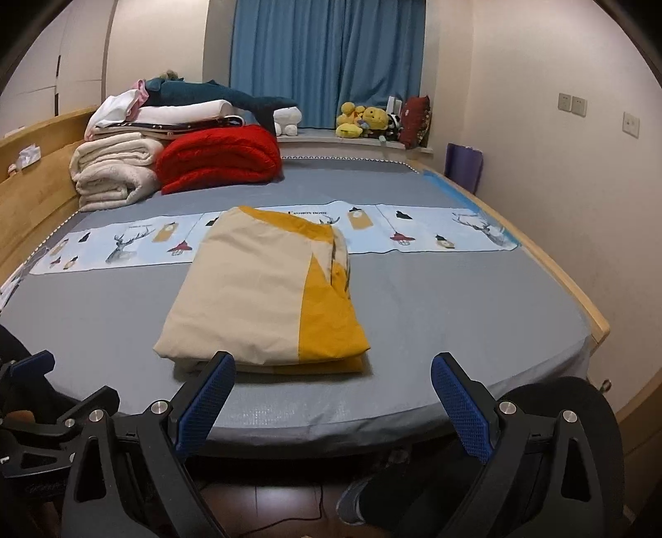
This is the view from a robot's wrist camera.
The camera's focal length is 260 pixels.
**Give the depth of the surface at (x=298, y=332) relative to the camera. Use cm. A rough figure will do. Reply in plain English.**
Approximately 32 centimetres.

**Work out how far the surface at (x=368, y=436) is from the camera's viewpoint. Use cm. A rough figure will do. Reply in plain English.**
29 centimetres from the camera.

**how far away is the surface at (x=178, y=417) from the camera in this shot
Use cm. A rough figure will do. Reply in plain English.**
It's 7 centimetres away.

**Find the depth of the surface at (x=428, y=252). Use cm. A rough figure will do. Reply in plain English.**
62 centimetres or so.

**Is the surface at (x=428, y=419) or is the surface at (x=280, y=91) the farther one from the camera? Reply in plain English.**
the surface at (x=280, y=91)

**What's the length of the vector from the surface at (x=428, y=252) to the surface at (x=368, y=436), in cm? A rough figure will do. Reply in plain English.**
Straight line: 48 centimetres.

